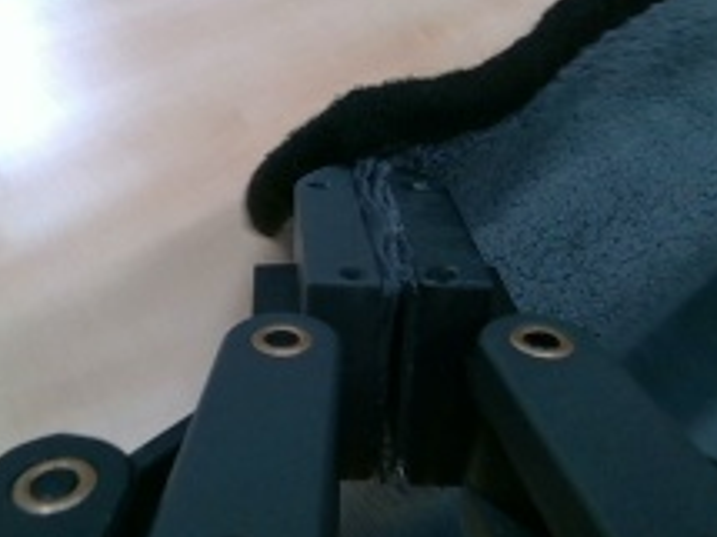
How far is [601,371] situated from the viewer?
0.242 feet

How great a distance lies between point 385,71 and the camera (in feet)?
1.012

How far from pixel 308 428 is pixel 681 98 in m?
0.142

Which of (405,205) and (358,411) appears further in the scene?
(405,205)

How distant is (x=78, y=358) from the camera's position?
0.682ft

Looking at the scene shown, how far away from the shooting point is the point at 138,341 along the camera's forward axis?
8.45 inches

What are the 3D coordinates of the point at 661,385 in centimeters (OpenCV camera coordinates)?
(9.3, 3.6, 23.5)

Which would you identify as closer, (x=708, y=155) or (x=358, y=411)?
(x=358, y=411)

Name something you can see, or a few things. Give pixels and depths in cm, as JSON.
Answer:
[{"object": "dark towel", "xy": [688, 131], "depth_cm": 16.7}]

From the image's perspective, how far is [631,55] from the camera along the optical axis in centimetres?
17.1

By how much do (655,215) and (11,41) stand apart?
0.257 meters

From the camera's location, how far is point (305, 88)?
0.965ft

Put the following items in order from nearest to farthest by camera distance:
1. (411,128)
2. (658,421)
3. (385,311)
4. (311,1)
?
(658,421)
(385,311)
(411,128)
(311,1)

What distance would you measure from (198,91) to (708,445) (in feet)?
0.706

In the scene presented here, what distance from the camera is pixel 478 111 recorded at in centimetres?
15.2

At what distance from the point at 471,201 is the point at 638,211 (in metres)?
0.036

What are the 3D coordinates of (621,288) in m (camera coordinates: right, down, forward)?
(0.053, 0.004, 0.152)

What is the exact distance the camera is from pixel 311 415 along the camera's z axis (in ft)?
0.217
